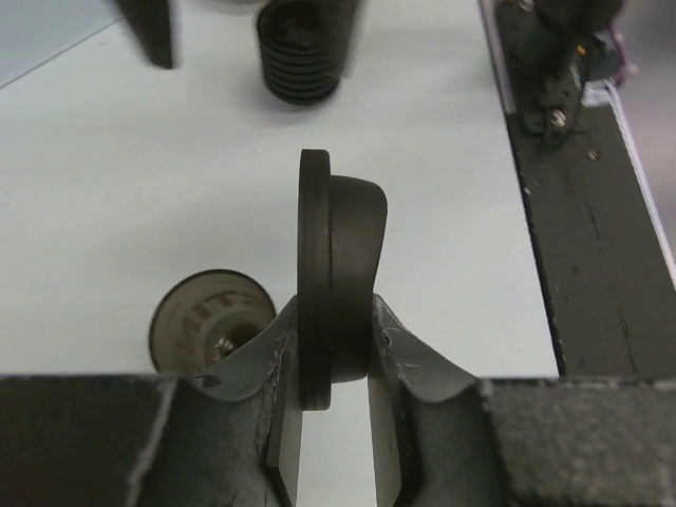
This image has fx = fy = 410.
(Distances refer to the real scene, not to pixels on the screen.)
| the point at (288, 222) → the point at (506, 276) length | 21.6 centimeters |
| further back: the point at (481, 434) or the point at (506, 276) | The point at (506, 276) |
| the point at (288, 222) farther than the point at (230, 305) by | 6.3 centimeters |
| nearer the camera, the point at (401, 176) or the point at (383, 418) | The point at (383, 418) |
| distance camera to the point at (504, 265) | 39.5 centimeters |
